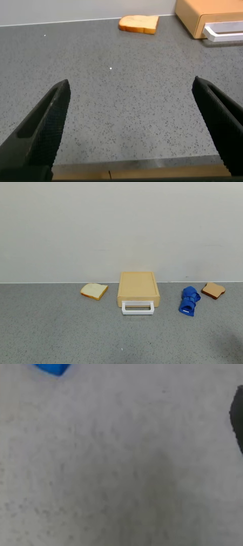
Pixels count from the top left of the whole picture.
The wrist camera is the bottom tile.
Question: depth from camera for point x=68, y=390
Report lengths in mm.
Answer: 457 millimeters

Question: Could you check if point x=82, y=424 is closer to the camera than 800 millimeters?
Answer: Yes

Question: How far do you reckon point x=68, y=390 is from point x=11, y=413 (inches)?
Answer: 3.0 inches

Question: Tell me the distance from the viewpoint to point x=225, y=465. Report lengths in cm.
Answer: 43.5 centimeters

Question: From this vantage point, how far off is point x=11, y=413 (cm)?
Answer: 43.9 centimeters

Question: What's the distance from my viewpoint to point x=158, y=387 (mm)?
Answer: 467 millimeters

